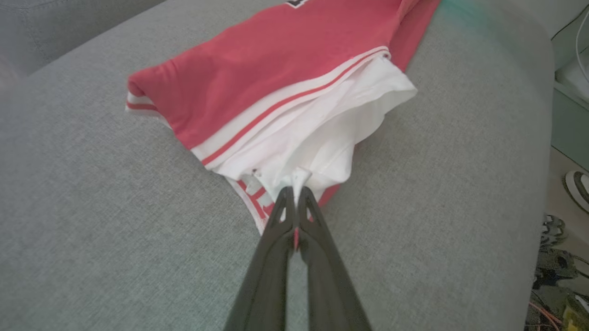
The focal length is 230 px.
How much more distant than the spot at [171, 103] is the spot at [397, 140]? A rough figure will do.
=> The spot at [397, 140] sits 5 centimetres further back.
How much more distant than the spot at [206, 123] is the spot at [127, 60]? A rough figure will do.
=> The spot at [127, 60] sits 5 centimetres further back.
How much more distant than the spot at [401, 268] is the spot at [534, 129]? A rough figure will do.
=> The spot at [534, 129] sits 9 centimetres further back.
